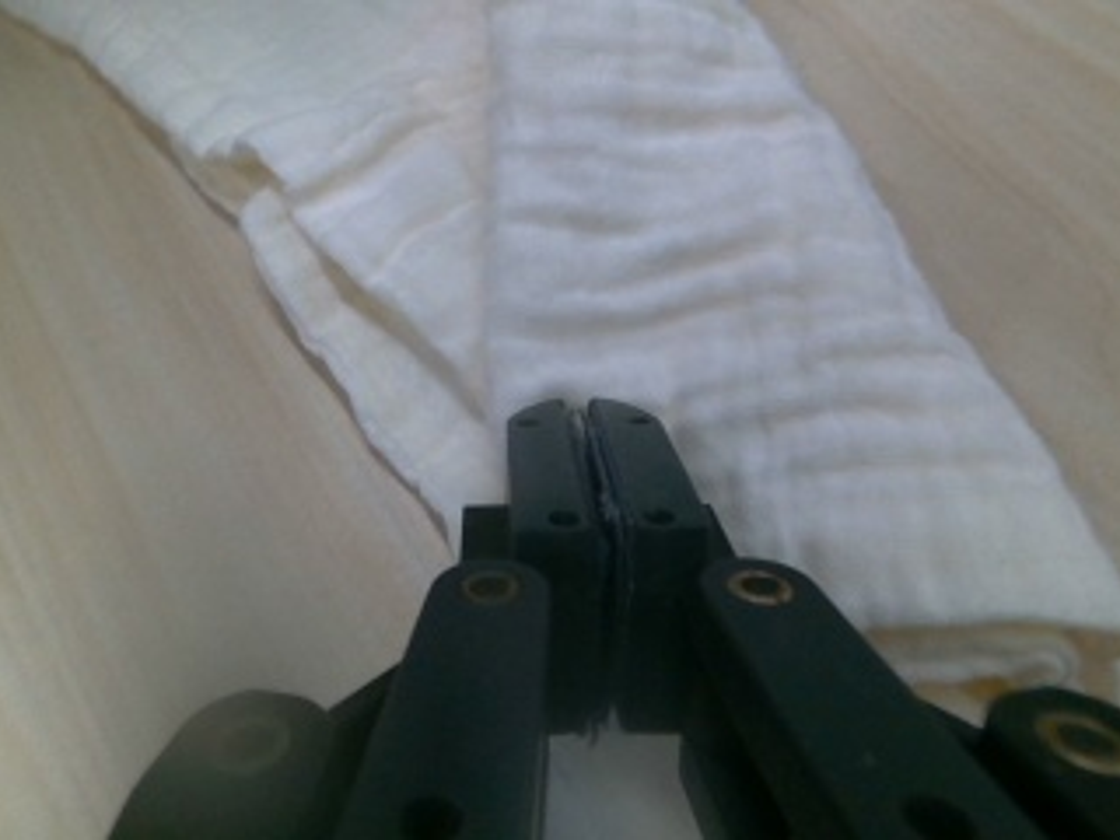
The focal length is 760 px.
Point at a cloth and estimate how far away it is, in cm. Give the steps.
Position in the image: (544, 187)
Opposite edges: (400, 474), (826, 115)
Apparent size = sqrt((826 - 400)**2 + (474 - 115)**2) = 557 px
Actual size ~ 8.4 cm
Distance = focal length * actual size / apparent size = 760 * 8.4 / 557 = 11.5 cm
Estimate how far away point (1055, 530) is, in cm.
8.1
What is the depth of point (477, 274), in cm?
11.4
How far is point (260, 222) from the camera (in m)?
0.141
